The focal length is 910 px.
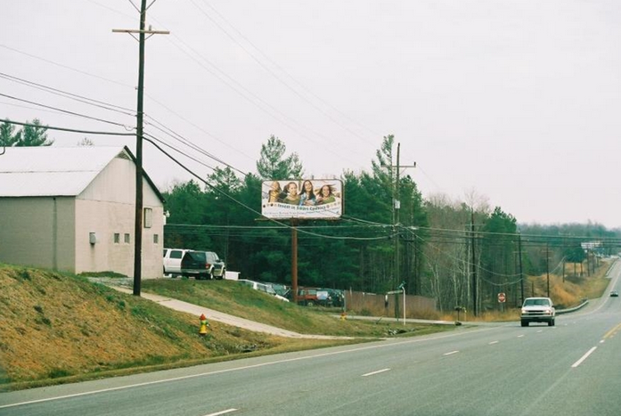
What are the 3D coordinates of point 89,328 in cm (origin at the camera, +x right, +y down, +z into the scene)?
(-641, 349, 2653)

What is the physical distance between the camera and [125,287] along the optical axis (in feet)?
126

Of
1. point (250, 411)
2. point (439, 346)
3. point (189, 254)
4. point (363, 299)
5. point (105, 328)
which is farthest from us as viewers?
point (363, 299)

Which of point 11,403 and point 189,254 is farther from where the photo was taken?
point 189,254

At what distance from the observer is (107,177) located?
1759 inches

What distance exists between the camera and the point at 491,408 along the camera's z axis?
547 inches

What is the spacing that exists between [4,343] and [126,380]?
145 inches

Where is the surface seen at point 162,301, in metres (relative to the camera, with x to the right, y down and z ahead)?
(-6.16, 3.90, 38.09)

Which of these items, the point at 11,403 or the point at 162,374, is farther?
the point at 162,374

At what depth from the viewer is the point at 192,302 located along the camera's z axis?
4062 centimetres

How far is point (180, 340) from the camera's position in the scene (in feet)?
99.5

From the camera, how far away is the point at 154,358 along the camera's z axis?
87.8ft

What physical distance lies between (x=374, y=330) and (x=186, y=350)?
21850 millimetres

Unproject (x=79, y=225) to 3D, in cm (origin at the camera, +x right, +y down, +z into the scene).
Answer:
(-1056, 82, 4184)

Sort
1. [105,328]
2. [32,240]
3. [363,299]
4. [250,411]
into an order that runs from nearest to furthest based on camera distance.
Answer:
1. [250,411]
2. [105,328]
3. [32,240]
4. [363,299]

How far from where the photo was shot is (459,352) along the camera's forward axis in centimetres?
2895

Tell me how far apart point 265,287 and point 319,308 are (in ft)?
16.0

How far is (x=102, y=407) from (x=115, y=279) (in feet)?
88.9

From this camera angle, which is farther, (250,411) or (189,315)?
(189,315)

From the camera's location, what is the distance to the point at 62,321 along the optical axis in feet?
84.9

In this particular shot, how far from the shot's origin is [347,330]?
48594 mm

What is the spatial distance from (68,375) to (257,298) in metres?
26.2

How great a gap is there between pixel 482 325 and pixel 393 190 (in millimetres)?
12706
